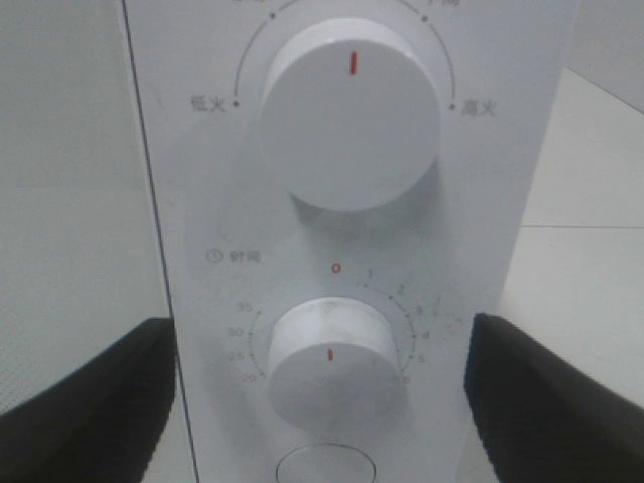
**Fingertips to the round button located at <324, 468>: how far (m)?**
0.080 m

